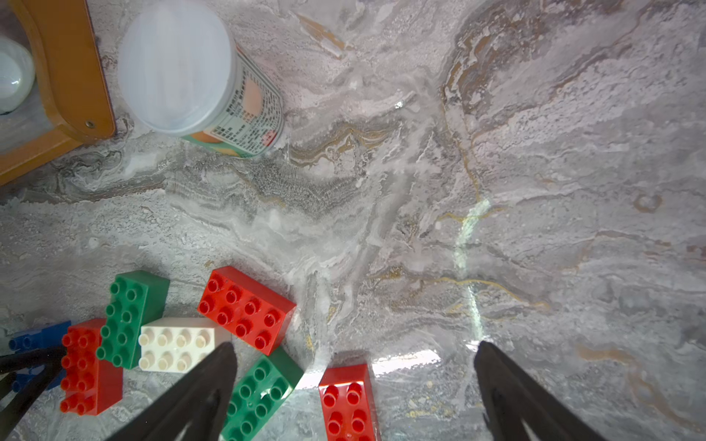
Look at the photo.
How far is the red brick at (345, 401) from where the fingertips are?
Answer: Looks like 93 mm.
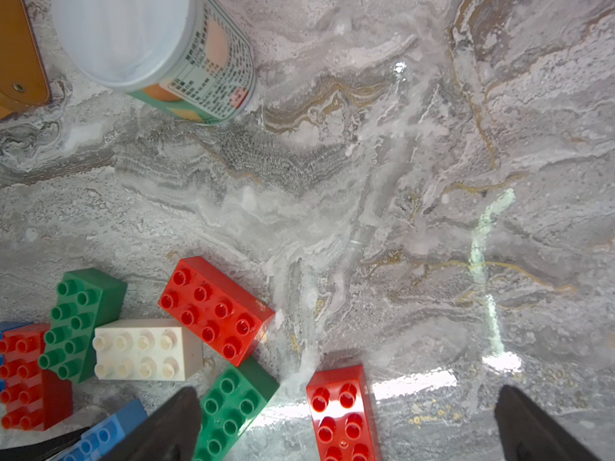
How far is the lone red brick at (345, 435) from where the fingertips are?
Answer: Looks like 91 mm.
